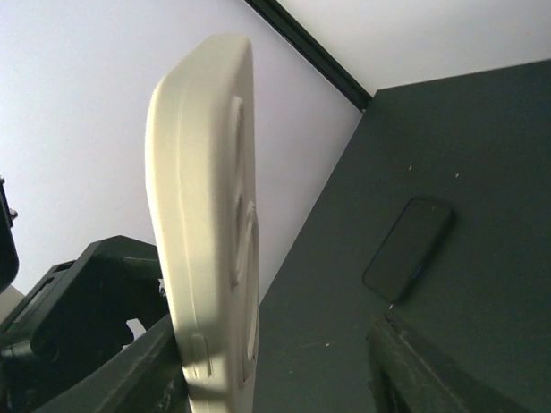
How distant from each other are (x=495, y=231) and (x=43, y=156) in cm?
63.6

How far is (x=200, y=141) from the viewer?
60 millimetres

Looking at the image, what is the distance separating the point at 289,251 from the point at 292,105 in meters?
0.297

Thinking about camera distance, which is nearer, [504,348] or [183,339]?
[183,339]

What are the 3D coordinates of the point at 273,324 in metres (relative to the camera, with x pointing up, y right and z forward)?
(-0.215, -0.004, 0.638)

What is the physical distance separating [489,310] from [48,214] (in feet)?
2.040

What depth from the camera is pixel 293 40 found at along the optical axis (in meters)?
0.687

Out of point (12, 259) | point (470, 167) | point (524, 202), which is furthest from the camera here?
point (470, 167)

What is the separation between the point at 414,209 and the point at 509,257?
0.142 m

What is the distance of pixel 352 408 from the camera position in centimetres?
43.9

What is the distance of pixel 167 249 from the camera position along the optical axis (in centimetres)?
6.7

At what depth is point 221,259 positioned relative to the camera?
6.9cm

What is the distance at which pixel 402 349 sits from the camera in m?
0.074

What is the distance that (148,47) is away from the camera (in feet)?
1.882

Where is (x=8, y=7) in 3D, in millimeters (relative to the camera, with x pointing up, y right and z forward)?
(278, -373, 481)

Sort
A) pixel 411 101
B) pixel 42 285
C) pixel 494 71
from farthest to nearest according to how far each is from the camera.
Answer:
pixel 411 101
pixel 494 71
pixel 42 285

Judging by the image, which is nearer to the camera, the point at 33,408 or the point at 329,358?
the point at 33,408

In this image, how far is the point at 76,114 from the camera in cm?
54.0

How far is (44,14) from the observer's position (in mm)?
501

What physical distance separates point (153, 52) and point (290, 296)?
48.4cm

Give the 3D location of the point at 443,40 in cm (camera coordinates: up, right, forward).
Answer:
(25.4, 25.7, 53.6)

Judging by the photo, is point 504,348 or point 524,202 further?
point 524,202

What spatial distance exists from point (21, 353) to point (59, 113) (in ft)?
1.661
